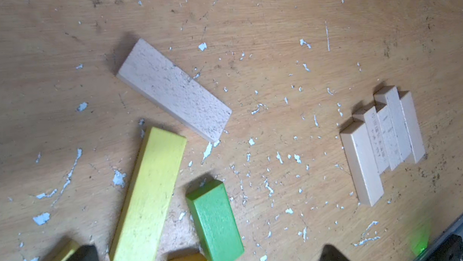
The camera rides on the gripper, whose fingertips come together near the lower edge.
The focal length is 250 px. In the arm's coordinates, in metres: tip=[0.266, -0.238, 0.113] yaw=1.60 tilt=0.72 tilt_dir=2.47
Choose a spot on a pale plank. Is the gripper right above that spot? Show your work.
Pale plank: at (174, 90)
Where the gripper would land: (137, 201)
Offset right in the image ≈ 0.025 m
Offset up in the image ≈ 0.072 m
Image right, in the arm's axes = (cos(yaw), sin(yaw)) = (cos(1.60), sin(1.60)) = (-0.029, 1.000)
Image up, in the arm's axes = (-sin(yaw), cos(yaw)) = (-1.000, -0.029)
Move = offset right × image right + offset up × image up = 0.025 × (-0.029, 1.000) + 0.072 × (-1.000, -0.029) = (-0.073, 0.023) m
Goal = tip + move = (0.266, -0.238) + (-0.073, 0.023) = (0.193, -0.215) m
Distance to move = √((-0.073)² + 0.023²) = 0.077 m
Lined up (within 0.02 m)? 0.077 ≥ 0.02, so no
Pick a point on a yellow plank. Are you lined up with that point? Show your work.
Yellow plank: at (148, 197)
Where the gripper would land: (137, 201)
Offset right in the image ≈ 0.007 m
Offset up in the image ≈ 0.001 m
Image right, in the arm's axes = (cos(yaw), sin(yaw)) = (cos(1.60), sin(1.60)) = (-0.029, 1.000)
Image up, in the arm's axes = (-sin(yaw), cos(yaw)) = (-1.000, -0.029)
Move = offset right × image right + offset up × image up = 0.007 × (-0.029, 1.000) + 0.001 × (-1.000, -0.029) = (-0.001, 0.007) m
Goal = tip + move = (0.266, -0.238) + (-0.001, 0.007) = (0.265, -0.231) m
Distance to move = √((-0.001)² + 0.007²) = 0.007 m
Lined up (within 0.02 m)? 0.007 < 0.02, so yes
